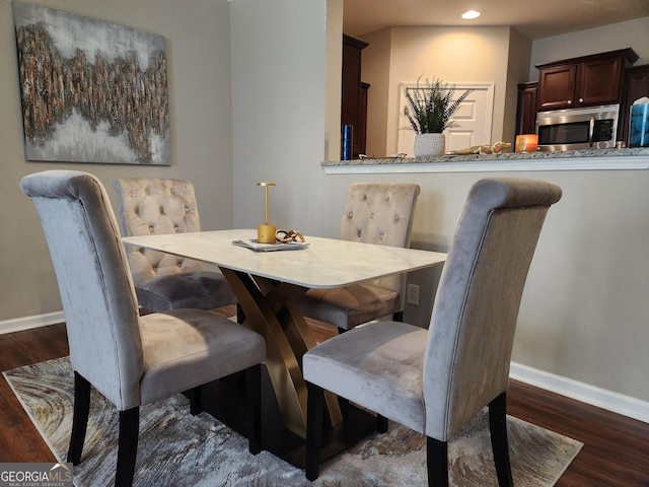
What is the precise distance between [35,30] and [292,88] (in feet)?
5.35

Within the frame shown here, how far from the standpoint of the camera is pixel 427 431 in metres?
1.01

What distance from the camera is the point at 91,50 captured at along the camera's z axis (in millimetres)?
2814

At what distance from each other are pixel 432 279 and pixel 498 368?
125 cm

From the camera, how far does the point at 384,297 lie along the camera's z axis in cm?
188

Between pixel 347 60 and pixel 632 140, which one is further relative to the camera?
pixel 347 60

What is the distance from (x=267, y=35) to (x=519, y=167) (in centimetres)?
227

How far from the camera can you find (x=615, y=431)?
1672mm

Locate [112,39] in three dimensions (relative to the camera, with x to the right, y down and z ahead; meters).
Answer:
(-1.47, -1.41, 2.91)

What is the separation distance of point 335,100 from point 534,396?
85.2 inches

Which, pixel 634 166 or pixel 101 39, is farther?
pixel 101 39

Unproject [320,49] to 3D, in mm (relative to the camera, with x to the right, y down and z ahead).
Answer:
(-24, -1326, 2877)

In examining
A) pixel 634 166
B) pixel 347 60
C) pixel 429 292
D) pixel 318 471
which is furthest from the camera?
pixel 347 60

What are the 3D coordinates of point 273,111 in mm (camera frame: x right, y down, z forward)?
(-405, -1046, 3332)

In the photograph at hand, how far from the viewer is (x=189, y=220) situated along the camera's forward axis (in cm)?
243

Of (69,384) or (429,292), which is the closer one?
(69,384)

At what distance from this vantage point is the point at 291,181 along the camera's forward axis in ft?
10.6

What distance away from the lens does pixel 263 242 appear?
1.70 m

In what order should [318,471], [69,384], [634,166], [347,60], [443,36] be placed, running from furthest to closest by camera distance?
[443,36] > [347,60] > [69,384] > [634,166] > [318,471]

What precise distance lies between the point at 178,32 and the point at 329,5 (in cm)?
126

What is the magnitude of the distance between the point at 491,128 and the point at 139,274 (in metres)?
4.26

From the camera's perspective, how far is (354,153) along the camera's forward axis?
4.41 metres

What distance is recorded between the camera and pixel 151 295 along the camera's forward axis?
2.02 m
